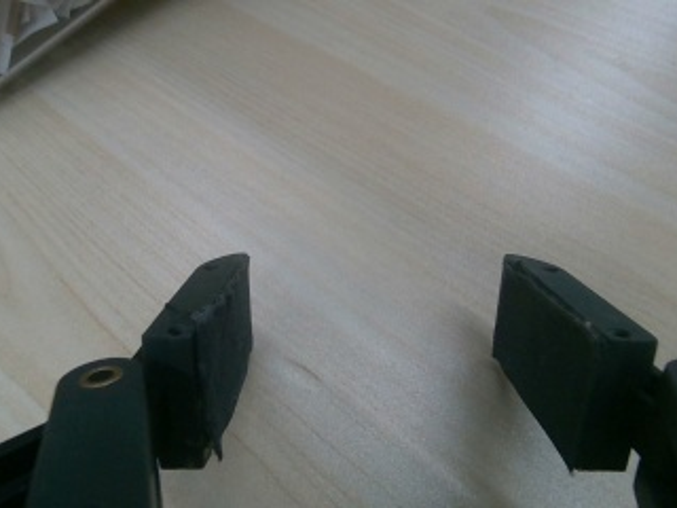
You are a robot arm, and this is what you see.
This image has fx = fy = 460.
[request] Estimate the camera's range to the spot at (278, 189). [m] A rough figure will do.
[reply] The camera is 0.13 m from the spot at (278, 189).
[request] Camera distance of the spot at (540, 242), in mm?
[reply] Roughly 127 mm from the viewpoint.
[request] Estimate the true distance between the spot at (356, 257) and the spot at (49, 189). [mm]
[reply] About 91 mm, straight-line.
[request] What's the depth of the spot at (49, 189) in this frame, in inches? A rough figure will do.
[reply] 5 in or so.
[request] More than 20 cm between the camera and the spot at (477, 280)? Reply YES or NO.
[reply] NO
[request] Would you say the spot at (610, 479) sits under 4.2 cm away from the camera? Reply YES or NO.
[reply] NO
